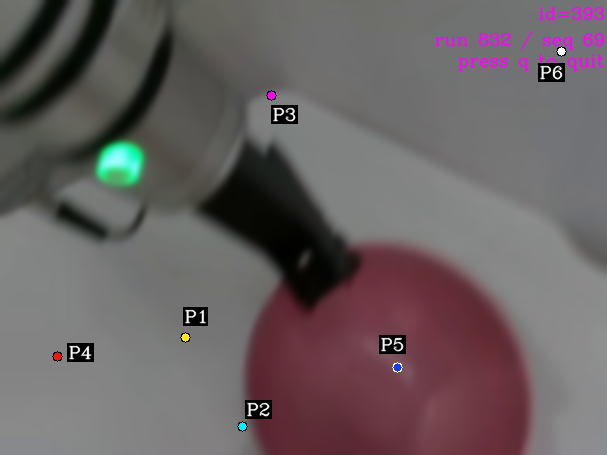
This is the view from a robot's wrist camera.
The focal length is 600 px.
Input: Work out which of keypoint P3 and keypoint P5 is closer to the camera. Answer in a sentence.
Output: When keypoint P3 and keypoint P5 are compared by distance to the camera, the closer is keypoint P5.
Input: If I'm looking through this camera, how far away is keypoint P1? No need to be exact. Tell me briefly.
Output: The camera is separated from keypoint P1 by 459mm.
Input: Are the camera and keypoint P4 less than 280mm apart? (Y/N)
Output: N
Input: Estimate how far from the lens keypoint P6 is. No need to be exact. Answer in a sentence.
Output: Relative to the camera, keypoint P6 sits at a depth of 439mm.
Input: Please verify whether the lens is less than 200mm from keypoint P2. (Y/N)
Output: N
